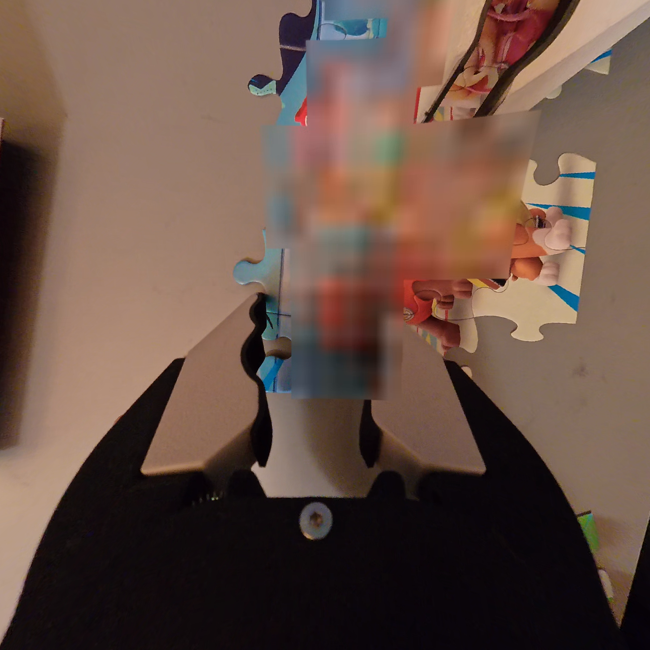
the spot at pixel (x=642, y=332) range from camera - 16 centimeters
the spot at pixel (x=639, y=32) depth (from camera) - 15 centimeters
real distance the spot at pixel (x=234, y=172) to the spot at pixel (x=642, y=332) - 25 centimeters
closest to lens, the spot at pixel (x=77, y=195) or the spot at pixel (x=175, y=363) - The spot at pixel (x=175, y=363)
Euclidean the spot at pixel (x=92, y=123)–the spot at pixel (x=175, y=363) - 15 centimeters
